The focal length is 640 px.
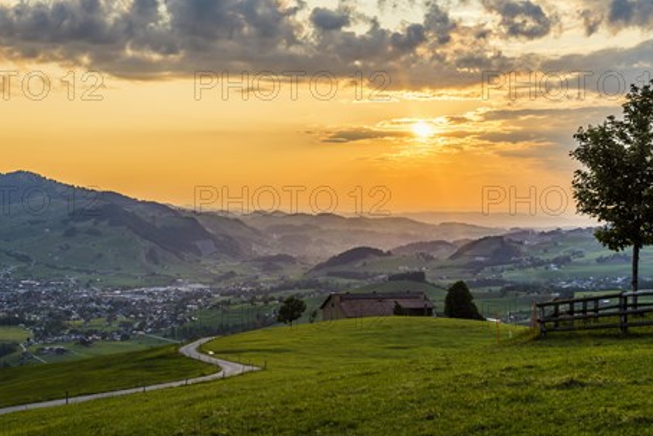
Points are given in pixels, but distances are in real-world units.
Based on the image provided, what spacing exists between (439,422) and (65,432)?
21016 mm

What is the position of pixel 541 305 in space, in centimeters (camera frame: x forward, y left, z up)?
(4294, -1450, -593)

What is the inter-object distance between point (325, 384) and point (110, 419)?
39.9 ft

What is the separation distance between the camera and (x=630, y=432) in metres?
19.4

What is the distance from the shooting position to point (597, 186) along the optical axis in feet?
161

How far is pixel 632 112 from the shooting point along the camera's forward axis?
4978 cm

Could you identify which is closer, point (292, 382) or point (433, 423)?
point (433, 423)

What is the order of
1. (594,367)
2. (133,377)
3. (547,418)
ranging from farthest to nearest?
(133,377)
(594,367)
(547,418)

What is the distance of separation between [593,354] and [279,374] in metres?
29.6

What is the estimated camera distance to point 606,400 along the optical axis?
22.4 m

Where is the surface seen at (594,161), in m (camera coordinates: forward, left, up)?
(48.97, -20.49, 4.26)

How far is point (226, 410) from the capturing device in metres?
31.5

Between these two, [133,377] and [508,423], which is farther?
[133,377]

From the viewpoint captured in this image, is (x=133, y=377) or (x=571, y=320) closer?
(x=571, y=320)

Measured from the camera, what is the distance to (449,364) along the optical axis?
35704 mm

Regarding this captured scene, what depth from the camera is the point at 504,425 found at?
22.0m

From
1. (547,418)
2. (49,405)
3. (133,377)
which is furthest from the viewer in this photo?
(133,377)

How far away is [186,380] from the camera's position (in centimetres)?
6640

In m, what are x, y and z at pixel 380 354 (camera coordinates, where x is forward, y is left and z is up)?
(69.88, -5.92, -15.01)

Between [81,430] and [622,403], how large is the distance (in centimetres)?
2610

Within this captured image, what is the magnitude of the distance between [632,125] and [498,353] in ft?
76.1

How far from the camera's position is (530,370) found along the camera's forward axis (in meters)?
28.9

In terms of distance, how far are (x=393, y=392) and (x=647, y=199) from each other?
28791 mm
